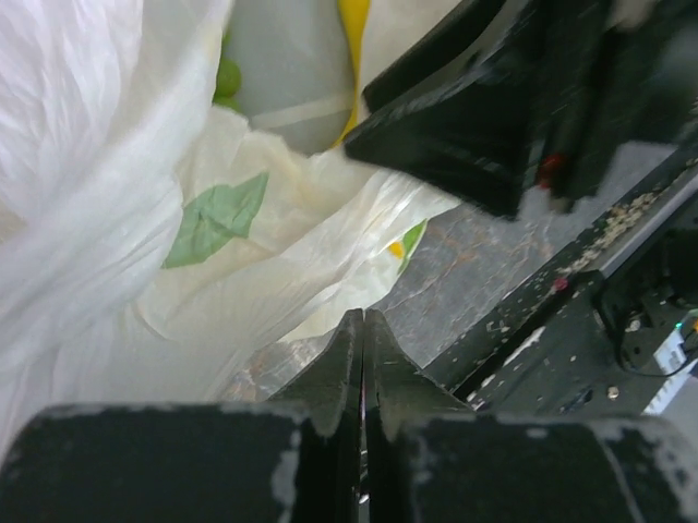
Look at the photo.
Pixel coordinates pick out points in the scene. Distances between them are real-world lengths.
* **Euclidean the spot at column 382, row 256–the spot at column 589, row 59:** 0.138 metres
* **the spot at column 689, row 194 depth estimate:** 0.418 metres
* **viewer distance to the spot at column 589, row 59:** 0.121 metres
* **the spot at column 610, row 130 observed depth:** 0.134 metres
* **depth separation the spot at column 628, row 113 to the spot at column 382, row 256:** 0.112 metres
* **distance from camera to the spot at column 343, row 367:** 0.097 metres
* **distance from camera to the spot at column 172, row 90:** 0.151 metres
* **distance from the spot at column 343, row 367 to the spot at column 610, row 130:** 0.105 metres
